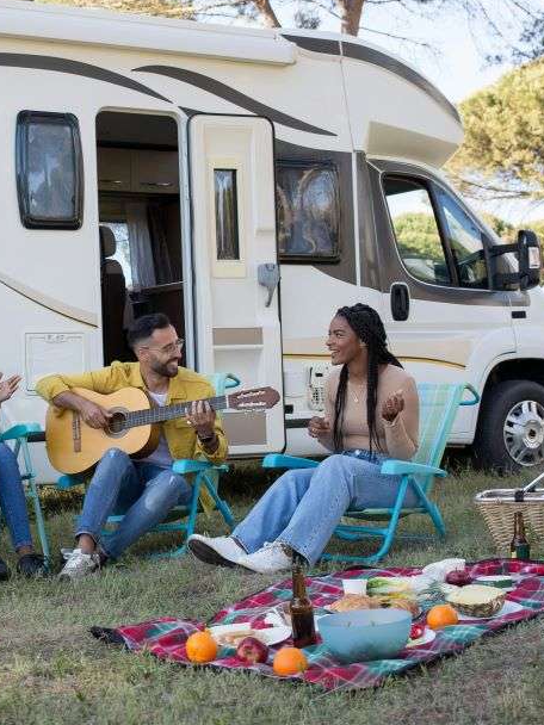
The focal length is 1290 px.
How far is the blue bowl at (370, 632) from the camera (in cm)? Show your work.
Edges: (318, 634), (412, 624)
True size ≈ 24.2 cm
Size in the image = √((412 - 318)² + (634 - 624)²) = 95 px
Depth = focal length · true size / size in the image = 1290 · 24.2 / 95 = 328.6 cm
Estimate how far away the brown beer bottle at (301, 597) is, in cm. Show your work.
Edges: (293, 556), (305, 647)
True size ≈ 24.8 cm
Size in the image = √((305 - 293)² + (647 - 556)²) = 92 px
Depth = focal length · true size / size in the image = 1290 · 24.8 / 92 = 347.7 cm
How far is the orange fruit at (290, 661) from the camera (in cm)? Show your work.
Edges: (272, 662), (308, 662)
True size ≈ 9.0 cm
Size in the image = 308 - 272 = 36 px
Depth = focal length · true size / size in the image = 1290 · 9.0 / 36 = 322.5 cm
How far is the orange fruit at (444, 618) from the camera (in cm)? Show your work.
Edges: (425, 617), (458, 617)
True size ≈ 9.3 cm
Size in the image = 458 - 425 = 33 px
Depth = focal length · true size / size in the image = 1290 · 9.3 / 33 = 363.5 cm
